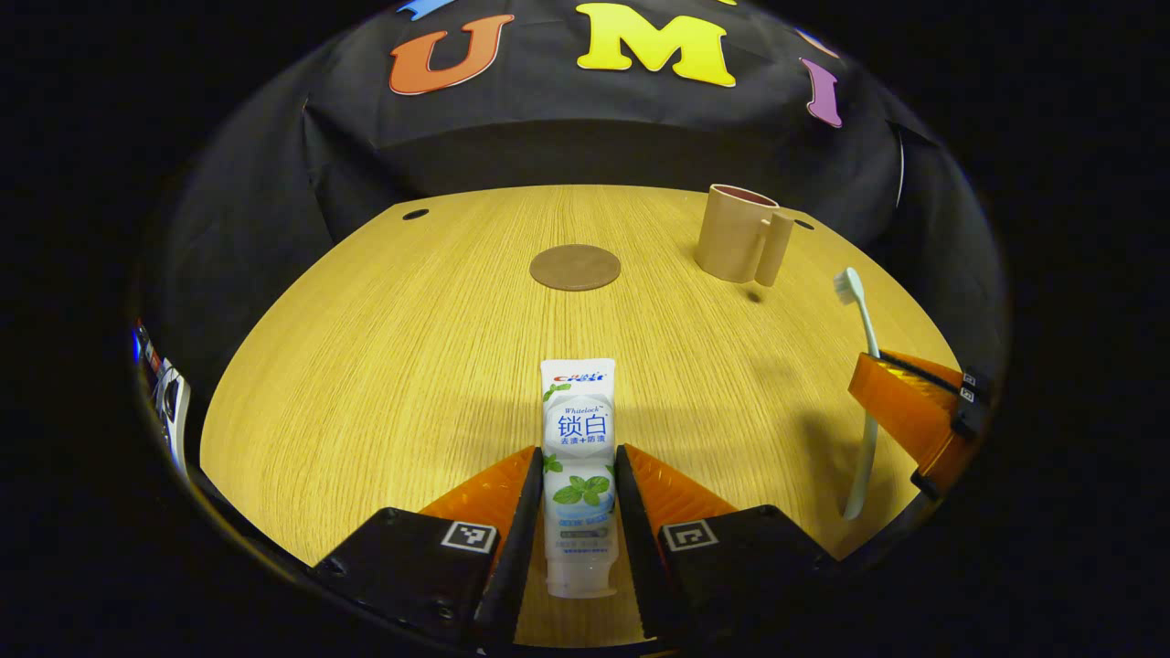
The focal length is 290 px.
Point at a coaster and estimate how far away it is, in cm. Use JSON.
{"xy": [575, 267], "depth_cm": 27.8}
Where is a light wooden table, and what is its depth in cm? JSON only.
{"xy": [383, 348], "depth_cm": 19.2}
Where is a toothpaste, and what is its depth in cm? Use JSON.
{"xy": [579, 452], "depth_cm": 12.8}
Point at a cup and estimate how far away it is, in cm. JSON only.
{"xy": [736, 244], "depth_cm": 23.2}
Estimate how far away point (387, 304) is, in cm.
23.3
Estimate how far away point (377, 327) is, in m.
0.209
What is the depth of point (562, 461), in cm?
12.5
